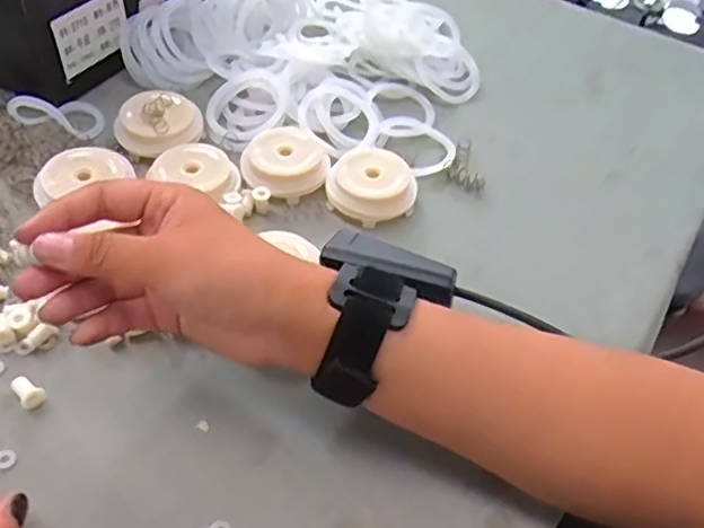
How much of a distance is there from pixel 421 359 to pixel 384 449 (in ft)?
0.209

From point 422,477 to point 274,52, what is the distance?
32.8 centimetres

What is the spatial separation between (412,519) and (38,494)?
168 mm

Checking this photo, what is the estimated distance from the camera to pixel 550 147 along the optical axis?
47.2cm

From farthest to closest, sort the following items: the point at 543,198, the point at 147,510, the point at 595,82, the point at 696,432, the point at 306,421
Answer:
1. the point at 595,82
2. the point at 543,198
3. the point at 306,421
4. the point at 147,510
5. the point at 696,432

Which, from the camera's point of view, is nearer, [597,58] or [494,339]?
[494,339]

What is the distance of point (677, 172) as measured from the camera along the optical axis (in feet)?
1.522

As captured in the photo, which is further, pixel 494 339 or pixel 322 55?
pixel 322 55

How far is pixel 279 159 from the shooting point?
0.422 m

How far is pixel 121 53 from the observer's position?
0.485 m

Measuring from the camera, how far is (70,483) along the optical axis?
0.293 meters

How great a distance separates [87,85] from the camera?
47.9cm

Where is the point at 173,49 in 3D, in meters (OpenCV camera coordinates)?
(-0.136, -0.163, 0.492)

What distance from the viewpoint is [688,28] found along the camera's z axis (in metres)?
1.008

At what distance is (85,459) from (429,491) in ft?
0.526

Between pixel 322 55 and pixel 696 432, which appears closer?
pixel 696 432

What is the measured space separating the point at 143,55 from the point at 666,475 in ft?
1.422

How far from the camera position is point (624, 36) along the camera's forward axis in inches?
21.75

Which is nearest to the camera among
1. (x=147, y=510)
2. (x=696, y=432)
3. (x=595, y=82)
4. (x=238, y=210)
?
(x=696, y=432)

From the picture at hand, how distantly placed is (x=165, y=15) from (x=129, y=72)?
0.169 feet

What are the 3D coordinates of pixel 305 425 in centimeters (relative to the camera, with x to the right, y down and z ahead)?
(-2.3, 8.0, 32.0)

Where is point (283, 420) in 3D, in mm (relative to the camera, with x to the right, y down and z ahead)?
(-34, 78, 322)

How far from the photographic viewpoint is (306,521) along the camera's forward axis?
29.0 centimetres
